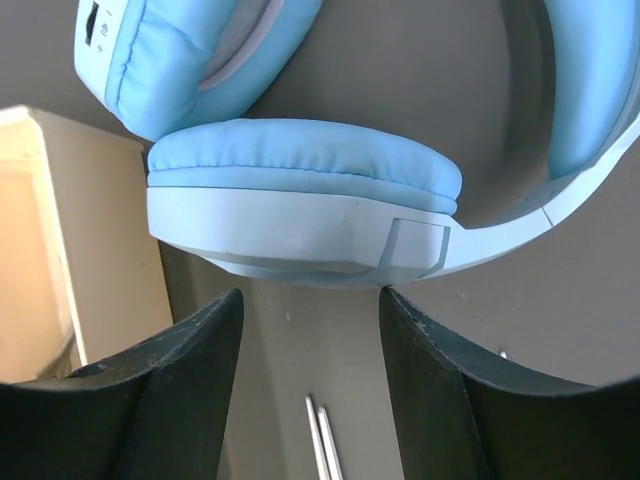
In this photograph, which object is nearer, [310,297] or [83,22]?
[83,22]

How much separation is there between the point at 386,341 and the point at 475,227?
0.05 m

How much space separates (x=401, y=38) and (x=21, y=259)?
221 mm

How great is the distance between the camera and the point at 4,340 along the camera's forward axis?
0.18 m

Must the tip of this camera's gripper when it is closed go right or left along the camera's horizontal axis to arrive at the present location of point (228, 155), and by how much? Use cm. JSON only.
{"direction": "left", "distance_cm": 2.4}

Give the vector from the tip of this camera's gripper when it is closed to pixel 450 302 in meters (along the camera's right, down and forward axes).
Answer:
(0.070, 0.010, 0.050)

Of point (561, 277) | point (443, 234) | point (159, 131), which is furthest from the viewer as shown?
point (561, 277)

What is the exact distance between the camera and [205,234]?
12.1cm

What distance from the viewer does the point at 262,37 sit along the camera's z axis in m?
0.17

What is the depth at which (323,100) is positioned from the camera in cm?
19.9

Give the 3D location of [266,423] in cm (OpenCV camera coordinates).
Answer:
(-3.0, 10.0, 21.7)

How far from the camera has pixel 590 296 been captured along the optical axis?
19.1 cm

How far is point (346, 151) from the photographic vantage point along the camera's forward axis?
115 millimetres

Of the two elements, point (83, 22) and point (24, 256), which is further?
point (24, 256)

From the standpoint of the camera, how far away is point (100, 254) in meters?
0.16

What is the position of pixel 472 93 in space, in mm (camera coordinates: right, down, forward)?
(74, -73, 190)

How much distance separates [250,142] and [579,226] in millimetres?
165

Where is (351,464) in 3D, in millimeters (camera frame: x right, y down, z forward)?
(17, 121, 213)

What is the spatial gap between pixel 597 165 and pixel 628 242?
0.08 m

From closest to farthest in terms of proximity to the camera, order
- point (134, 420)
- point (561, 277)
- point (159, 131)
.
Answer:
point (134, 420)
point (159, 131)
point (561, 277)

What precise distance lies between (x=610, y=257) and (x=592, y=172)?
75mm

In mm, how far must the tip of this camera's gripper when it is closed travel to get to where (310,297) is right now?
60

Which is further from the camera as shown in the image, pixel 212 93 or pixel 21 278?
pixel 21 278

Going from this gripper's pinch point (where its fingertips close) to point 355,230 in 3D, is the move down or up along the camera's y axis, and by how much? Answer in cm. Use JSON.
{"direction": "up", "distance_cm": 2.4}

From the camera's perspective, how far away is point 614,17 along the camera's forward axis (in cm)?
13.7

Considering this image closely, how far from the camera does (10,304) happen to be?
18.9 cm
